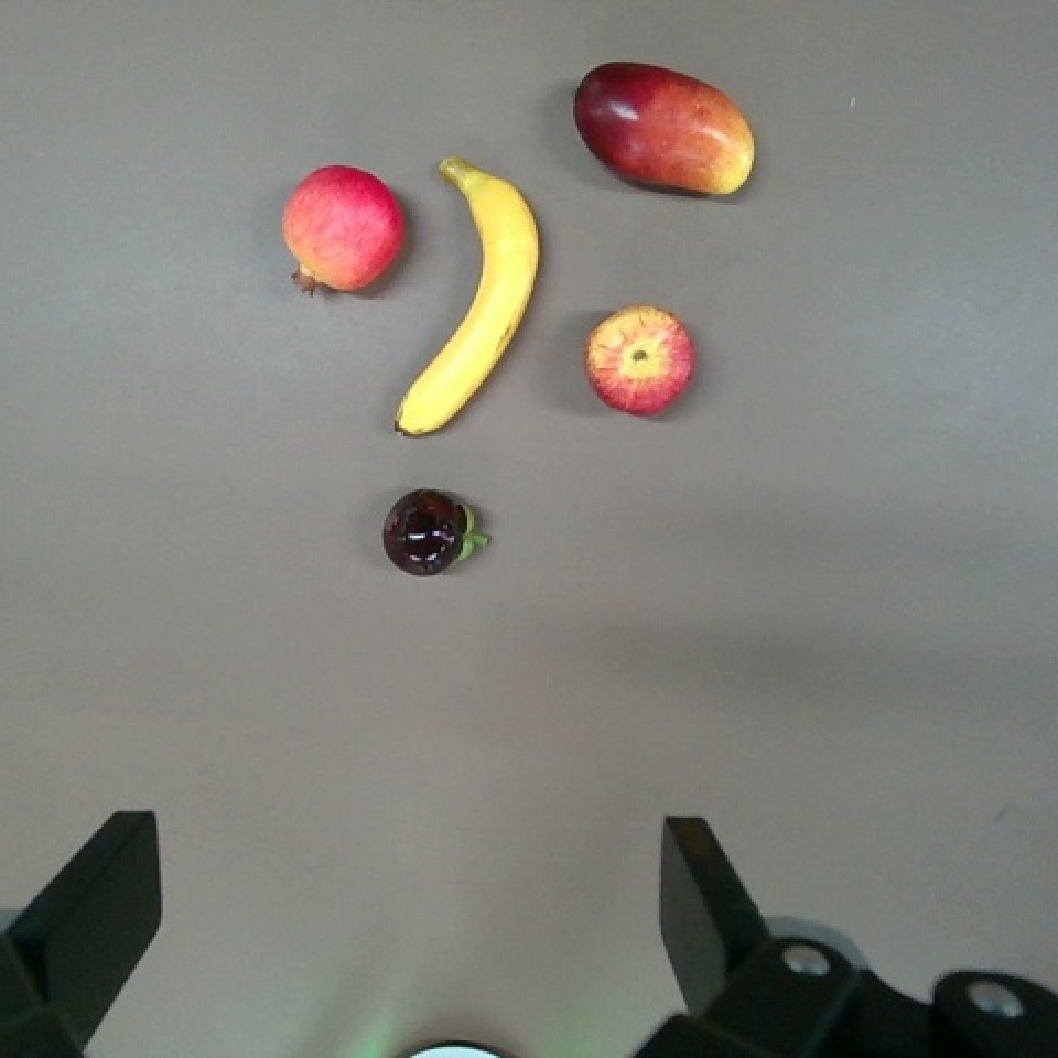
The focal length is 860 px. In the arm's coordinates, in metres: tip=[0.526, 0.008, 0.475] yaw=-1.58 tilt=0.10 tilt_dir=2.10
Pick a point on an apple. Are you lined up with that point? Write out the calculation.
Apple: at (638, 358)
Where the gripper would land: (505, 531)
Error right in the picture ≈ 0.089 m
Error up in the picture ≈ 0.121 m
Picture right, in the arm's axes = (cos(yaw), sin(yaw)) = (cos(-1.58), sin(-1.58)) = (-0.009, -1.000)
Picture up, in the arm's axes = (-sin(yaw), cos(yaw)) = (1.000, -0.009)
Move = error right × picture right + error up × picture up = 0.089 × (-0.009, -1.000) + 0.121 × (1.000, -0.009) = (0.120, -0.090) m
Target = tip + move = (0.526, 0.008) + (0.120, -0.090) = (0.646, -0.082) m
Length of the move = √(0.120² + (-0.090)²) = 0.150 m
Lined up (within 0.02 m)? 0.150 ≥ 0.02, so no
